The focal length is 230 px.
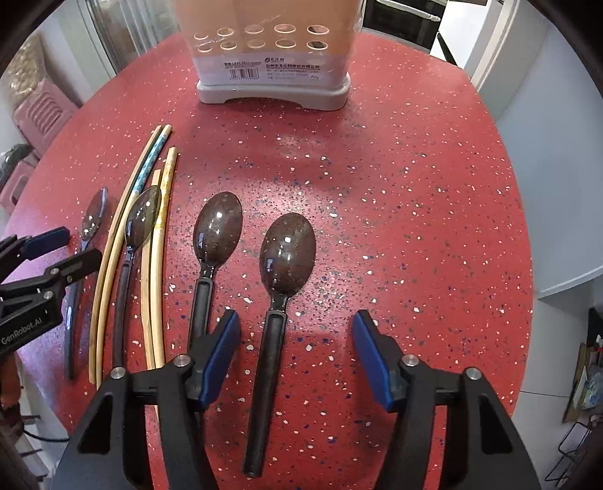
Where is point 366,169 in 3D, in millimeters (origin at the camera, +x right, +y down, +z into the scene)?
(53, -67, 161)

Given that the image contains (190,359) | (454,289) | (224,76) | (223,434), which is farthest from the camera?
(224,76)

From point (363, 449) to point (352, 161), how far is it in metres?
0.199

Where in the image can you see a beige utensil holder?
(270, 49)

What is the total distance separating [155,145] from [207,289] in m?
0.147

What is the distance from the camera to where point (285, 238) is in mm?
139

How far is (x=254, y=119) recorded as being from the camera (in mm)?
181

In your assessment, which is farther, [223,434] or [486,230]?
[486,230]

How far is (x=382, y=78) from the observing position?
0.216 meters

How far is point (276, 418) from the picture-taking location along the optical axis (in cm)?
10.7

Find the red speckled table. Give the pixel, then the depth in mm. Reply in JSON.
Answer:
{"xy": [414, 195], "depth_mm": 154}

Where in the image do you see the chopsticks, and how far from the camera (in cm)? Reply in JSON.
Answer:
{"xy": [159, 226], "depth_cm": 13.8}

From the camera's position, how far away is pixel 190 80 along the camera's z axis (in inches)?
8.61

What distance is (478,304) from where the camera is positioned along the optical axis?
12.6cm

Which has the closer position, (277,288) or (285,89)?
(277,288)

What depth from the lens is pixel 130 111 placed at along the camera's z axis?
20.5 cm

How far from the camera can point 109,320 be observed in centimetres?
12.3

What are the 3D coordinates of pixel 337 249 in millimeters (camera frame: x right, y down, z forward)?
(26, -5, 140)

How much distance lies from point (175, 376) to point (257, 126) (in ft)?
0.629

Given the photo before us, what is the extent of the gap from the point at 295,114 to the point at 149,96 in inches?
8.83
